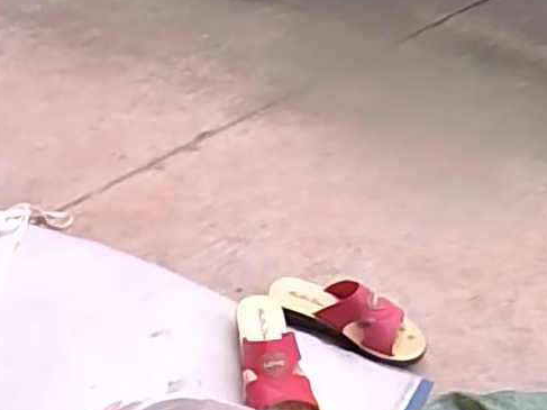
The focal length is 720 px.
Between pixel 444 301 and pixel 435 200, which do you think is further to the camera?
pixel 435 200

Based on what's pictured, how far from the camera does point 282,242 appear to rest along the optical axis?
1191 mm

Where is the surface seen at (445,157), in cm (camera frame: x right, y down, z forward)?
(33.2, -9.1, 138.8)

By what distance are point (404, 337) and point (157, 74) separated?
3.182ft

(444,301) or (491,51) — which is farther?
(491,51)

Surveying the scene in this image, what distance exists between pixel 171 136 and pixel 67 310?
0.558m

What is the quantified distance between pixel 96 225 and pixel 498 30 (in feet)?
4.233

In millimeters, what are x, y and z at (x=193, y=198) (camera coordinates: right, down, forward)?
(-143, -12, 1295)

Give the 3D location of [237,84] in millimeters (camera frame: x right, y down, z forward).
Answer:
(-82, -273, 1638)

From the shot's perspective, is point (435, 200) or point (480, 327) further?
point (435, 200)

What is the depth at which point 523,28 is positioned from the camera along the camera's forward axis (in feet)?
6.653

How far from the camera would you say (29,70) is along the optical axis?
1.687 m

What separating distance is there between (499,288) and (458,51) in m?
0.926

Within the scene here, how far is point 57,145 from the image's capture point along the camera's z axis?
4.613ft

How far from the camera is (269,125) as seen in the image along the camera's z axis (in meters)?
1.469

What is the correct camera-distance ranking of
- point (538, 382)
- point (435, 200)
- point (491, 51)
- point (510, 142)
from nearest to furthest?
point (538, 382)
point (435, 200)
point (510, 142)
point (491, 51)

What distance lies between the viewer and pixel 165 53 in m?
1.759

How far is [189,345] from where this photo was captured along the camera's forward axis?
99.4cm

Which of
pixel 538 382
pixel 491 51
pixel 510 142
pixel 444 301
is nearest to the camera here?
pixel 538 382

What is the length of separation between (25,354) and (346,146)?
0.717 m

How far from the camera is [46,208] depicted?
47.96 inches

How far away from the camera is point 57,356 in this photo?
0.958m

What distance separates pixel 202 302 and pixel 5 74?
0.917 m
